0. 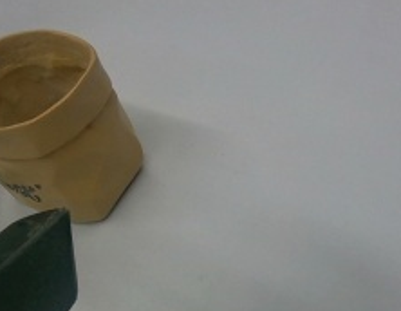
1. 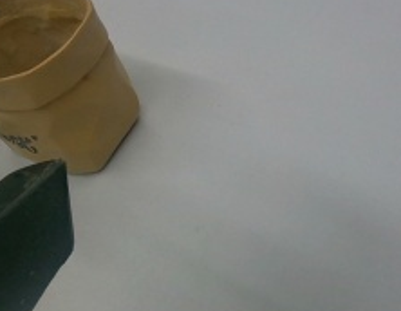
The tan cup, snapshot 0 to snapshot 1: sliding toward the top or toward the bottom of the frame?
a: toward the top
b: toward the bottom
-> a
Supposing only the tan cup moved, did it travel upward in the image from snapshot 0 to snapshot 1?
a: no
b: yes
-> b
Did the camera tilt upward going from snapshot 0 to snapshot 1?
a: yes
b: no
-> b
